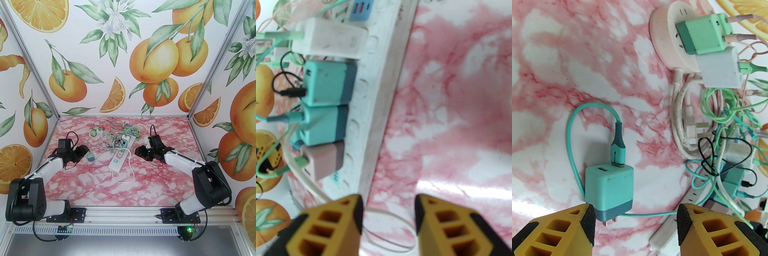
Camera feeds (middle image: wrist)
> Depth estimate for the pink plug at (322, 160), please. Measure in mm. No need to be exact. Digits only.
158
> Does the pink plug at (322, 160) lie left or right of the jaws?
left
